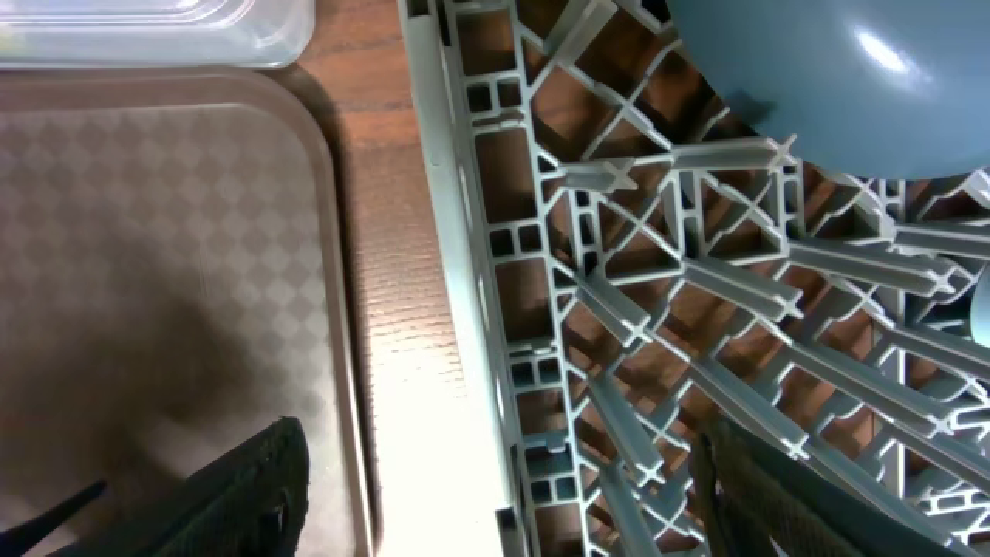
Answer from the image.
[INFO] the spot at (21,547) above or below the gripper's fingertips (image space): below
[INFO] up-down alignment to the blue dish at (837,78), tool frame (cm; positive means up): 6.3
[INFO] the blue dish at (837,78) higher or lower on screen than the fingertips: higher
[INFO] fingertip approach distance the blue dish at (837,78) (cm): 9.5
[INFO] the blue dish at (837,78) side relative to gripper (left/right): right
